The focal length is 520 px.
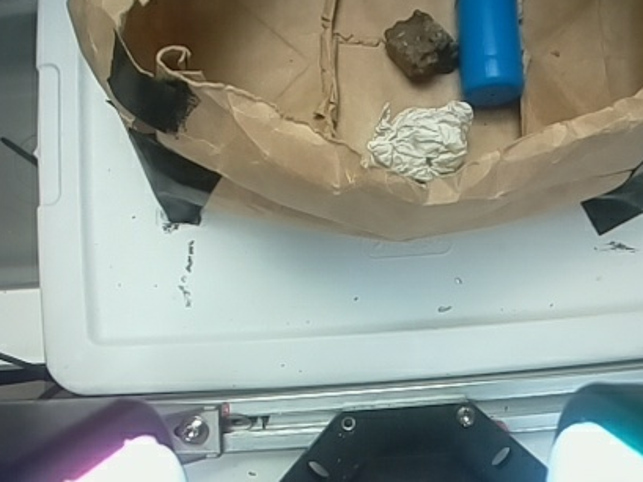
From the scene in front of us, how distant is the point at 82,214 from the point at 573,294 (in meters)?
0.276

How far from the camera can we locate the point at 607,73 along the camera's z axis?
28.4 cm

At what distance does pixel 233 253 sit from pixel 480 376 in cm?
15.0

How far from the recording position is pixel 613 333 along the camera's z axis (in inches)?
10.49

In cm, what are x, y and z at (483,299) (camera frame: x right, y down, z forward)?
(8.7, 3.1, 27.5)

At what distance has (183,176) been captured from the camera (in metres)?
0.210

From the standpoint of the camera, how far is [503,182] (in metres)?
0.172

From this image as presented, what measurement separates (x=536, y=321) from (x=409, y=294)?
0.070 m

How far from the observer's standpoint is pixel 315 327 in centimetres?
28.2

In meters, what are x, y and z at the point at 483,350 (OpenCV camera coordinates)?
(0.086, 0.059, 0.272)

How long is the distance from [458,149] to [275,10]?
0.137 m

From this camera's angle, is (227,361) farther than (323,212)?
Yes

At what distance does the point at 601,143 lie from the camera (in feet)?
0.547

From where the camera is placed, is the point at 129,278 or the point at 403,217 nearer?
the point at 403,217

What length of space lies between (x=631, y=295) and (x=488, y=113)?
127 millimetres

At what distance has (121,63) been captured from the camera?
6.68 inches

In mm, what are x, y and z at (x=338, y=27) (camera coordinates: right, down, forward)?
(10, -124, 301)

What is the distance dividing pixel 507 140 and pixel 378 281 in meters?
0.108

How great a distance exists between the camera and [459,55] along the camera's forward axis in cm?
27.5

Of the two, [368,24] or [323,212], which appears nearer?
[323,212]

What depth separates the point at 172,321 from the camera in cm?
28.9
